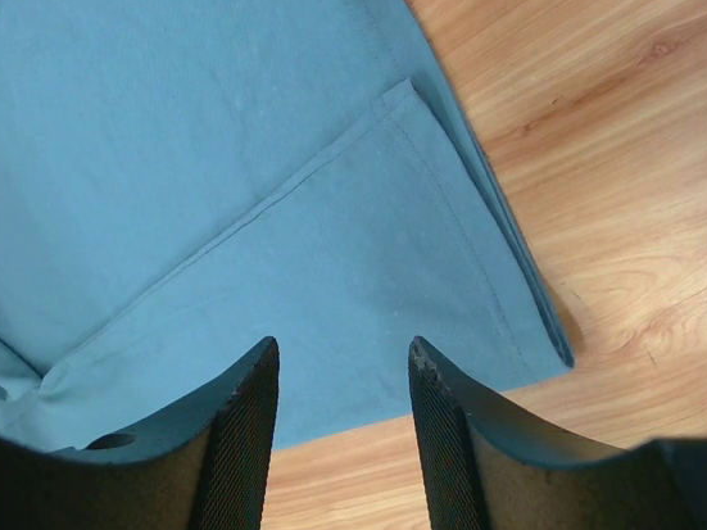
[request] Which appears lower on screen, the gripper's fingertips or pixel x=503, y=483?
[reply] pixel x=503, y=483
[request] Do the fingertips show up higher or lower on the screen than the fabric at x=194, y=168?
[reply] lower
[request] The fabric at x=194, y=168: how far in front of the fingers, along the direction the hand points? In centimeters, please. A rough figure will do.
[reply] 17
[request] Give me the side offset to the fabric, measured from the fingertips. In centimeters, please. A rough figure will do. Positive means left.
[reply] +9
